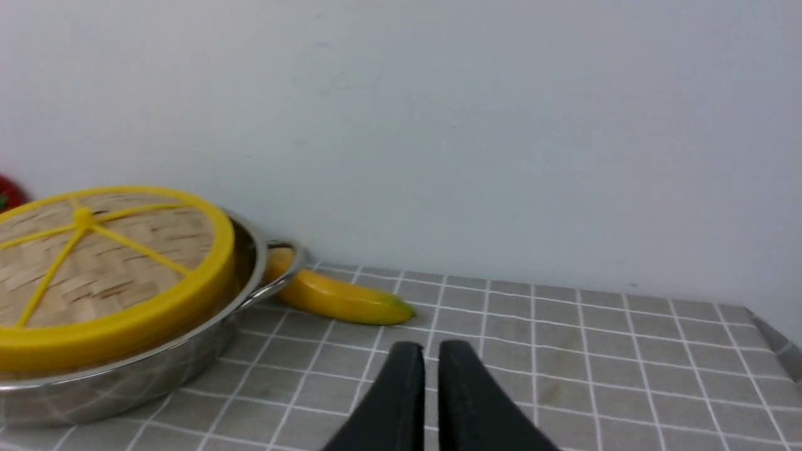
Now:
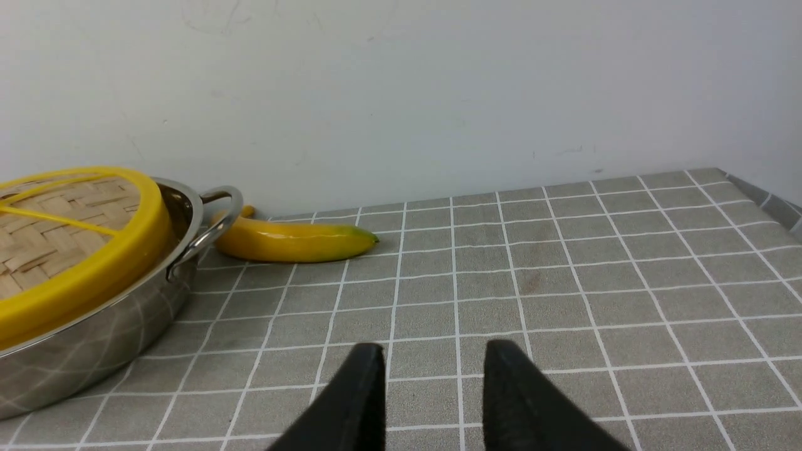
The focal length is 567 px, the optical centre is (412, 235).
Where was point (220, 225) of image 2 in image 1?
[282, 281]
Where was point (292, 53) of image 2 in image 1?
[371, 129]
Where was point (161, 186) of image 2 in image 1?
[234, 226]
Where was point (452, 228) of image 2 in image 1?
[485, 314]
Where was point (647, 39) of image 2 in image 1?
[701, 181]
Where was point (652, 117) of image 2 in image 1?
[692, 250]
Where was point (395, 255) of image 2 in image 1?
[426, 332]
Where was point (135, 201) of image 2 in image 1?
[209, 240]
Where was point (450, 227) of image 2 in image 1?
[482, 312]
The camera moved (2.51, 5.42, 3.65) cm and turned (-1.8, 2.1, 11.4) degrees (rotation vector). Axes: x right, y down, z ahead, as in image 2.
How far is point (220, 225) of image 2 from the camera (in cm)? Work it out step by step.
Match in image 1: (282, 281)
Lens distortion: small
Corrected for the turn = (282, 281) rotated by (1.8, -2.1, -11.4) degrees = (270, 291)
Parallax in y = 291 − 225 = 66 px
Pixels from centre = 291 − 235 = 56 px
Depth = (focal length × move down − pixels from centre × move ahead) ÷ parallax = (567 × 5.42 − 56 × 3.65) ÷ 66 = (3073.14 − 204.4) ÷ 66 = 2868.74 ÷ 66 = 43.5 cm
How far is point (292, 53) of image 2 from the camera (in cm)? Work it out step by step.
Match in image 1: (371, 129)
Lens distortion: small
Corrected for the turn = (371, 129) rotated by (1.8, -2.1, -11.4) degrees = (328, 123)
Parallax in y = 123 − 53 = 70 px
Pixels from centre = 123 − 235 = -112 px
Depth = (focal length × move down − pixels from centre × move ahead) ÷ parallax = (567 × 5.42 − (-112) × 3.65) ÷ 70 = (3073.14 − (-408.8)) ÷ 70 = 3481.94 ÷ 70 = 49.7 cm
